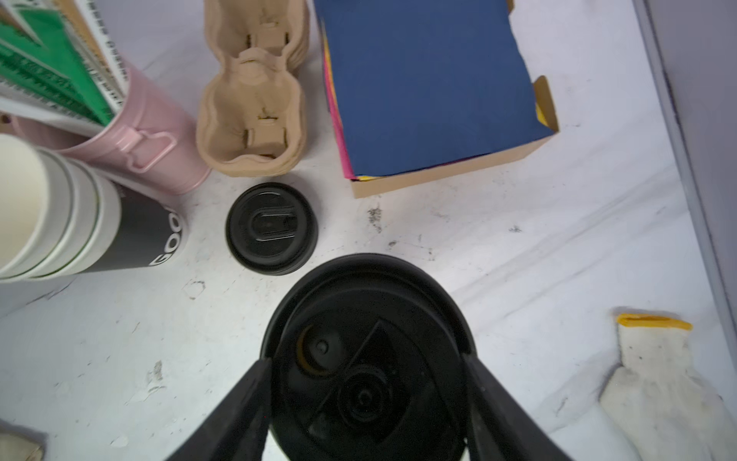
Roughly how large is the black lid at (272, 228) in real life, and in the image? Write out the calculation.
Real size ≈ 8.8 cm
Edges: (227, 217), (316, 239)
Size in pixels = sqrt((316 - 227)^2 + (239 - 217)^2) = 92 px
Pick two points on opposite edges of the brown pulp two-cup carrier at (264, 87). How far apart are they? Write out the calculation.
Real size ≈ 10.0 cm
Edges: (206, 86), (301, 89)
Size in pixels = sqrt((301 - 206)^2 + (89 - 86)^2) = 95 px
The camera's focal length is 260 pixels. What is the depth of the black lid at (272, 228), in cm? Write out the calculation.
Distance from the camera = focal length * real size / size in pixels = 260 * 8.8 / 92 = 24.9 cm
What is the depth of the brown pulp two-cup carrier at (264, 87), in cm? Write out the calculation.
Distance from the camera = focal length * real size / size in pixels = 260 * 10.0 / 95 = 27.4 cm
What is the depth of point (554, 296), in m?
0.28
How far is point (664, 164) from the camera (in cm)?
29.7
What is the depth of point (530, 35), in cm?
32.9
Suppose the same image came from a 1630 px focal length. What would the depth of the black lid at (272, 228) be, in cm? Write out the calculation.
Distance from the camera = focal length * real size / size in pixels = 1630 * 8.8 / 92 = 155.9 cm
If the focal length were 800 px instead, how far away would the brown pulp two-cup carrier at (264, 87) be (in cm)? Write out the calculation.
Distance from the camera = focal length * real size / size in pixels = 800 * 10.0 / 95 = 84.2 cm
